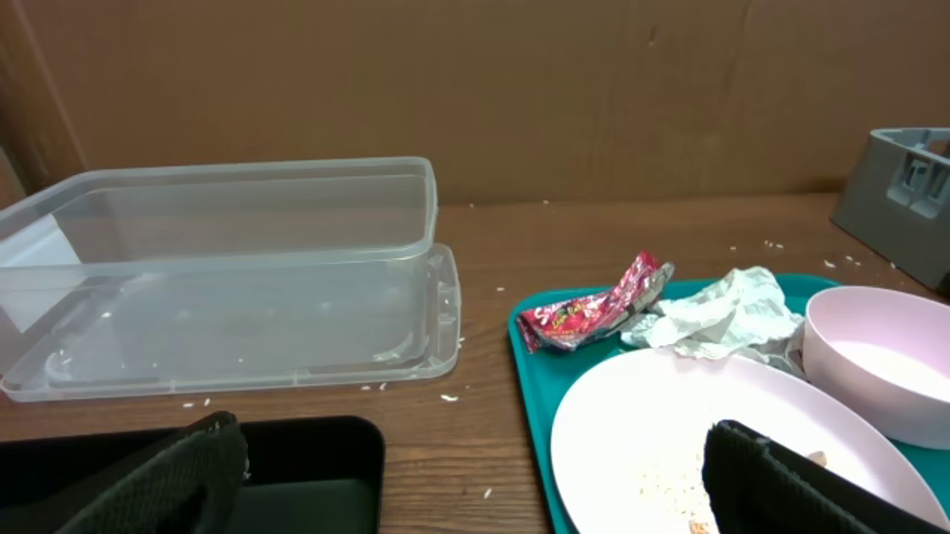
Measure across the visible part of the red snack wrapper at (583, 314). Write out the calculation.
Physical size ~ 13.3 cm
Opposite edges: (527, 343), (672, 269)
Apparent size = sqrt((672 - 527)**2 + (343 - 269)**2) = 163 px
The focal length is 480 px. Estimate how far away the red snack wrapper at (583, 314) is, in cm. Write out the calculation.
Depth = focal length * physical size / apparent size = 480 * 13.3 / 163 = 39.2 cm
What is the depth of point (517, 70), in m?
0.539
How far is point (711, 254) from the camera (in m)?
0.500
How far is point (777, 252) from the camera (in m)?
0.503
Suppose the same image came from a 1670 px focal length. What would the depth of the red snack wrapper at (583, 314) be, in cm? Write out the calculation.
Depth = focal length * physical size / apparent size = 1670 * 13.3 / 163 = 136.3 cm
